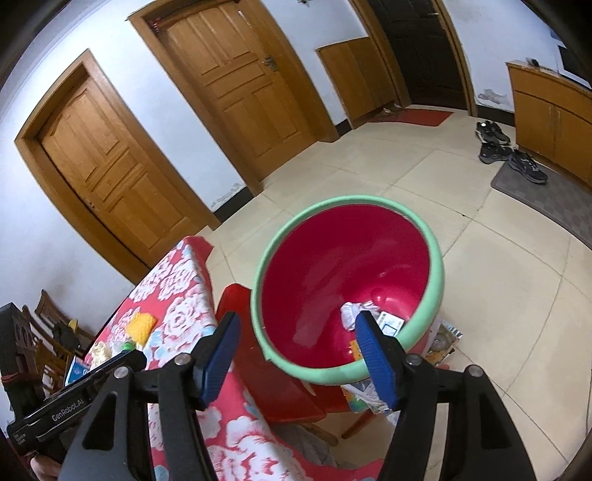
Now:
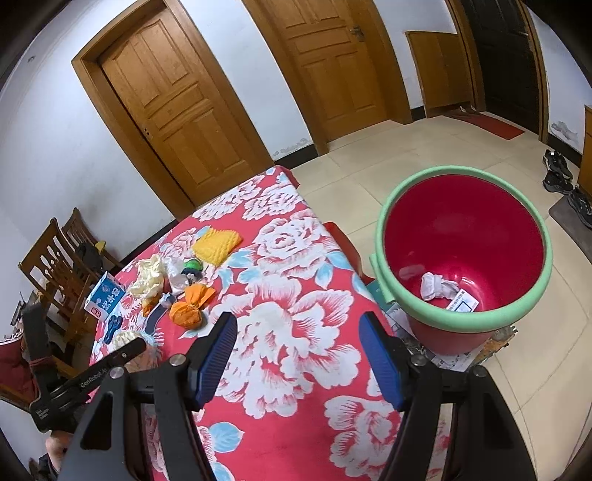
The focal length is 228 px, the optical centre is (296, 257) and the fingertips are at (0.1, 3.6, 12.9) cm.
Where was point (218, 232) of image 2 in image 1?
[140, 315]
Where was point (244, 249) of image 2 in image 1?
[157, 329]
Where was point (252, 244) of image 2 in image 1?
[162, 324]
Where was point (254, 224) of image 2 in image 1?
[164, 304]
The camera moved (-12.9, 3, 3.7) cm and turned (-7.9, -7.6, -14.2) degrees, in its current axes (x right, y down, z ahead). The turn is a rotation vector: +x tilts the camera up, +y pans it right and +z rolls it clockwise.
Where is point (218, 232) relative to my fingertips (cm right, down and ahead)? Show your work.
In image 1: (140, 315)
Lens distortion: too large to triangulate
Estimated depth ≈ 35.1 cm
Right of the camera ≈ -12.7 cm
Down from the camera ≈ -4.0 cm
From the fingertips = (right, down, depth) - fingertips = (-12.7, -4.0, 35.1) - (0.1, 3.6, 12.9) = (-12.8, -7.6, 22.2) cm
Would closing now pinch that exact spot? no
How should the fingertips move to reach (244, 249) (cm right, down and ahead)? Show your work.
In image 1: (157, 329)
Lens distortion: too large to triangulate
Estimated depth ≈ 31.5 cm
Right of the camera ≈ -7.4 cm
Down from the camera ≈ -1.1 cm
From the fingertips = (right, down, depth) - fingertips = (-7.4, -1.1, 31.5) - (0.1, 3.6, 12.9) = (-7.5, -4.7, 18.6) cm
Would closing now pinch that exact spot? no
